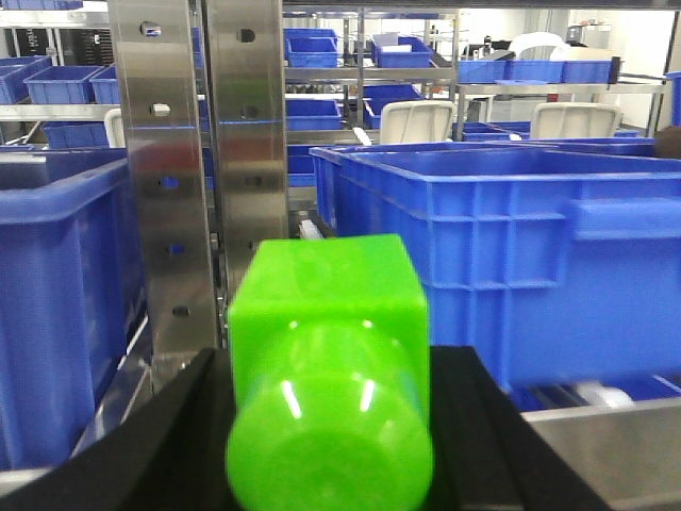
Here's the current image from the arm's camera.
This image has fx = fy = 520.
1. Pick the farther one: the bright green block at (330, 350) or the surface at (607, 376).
the surface at (607, 376)
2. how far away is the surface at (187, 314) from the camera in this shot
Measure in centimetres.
approximately 40.3 cm
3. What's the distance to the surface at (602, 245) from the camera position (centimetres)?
approximately 37.0 cm
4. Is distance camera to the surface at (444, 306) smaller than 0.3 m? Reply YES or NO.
NO
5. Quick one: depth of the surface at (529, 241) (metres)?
approximately 0.365 m
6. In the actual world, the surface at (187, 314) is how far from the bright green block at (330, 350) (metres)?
approximately 0.339 m
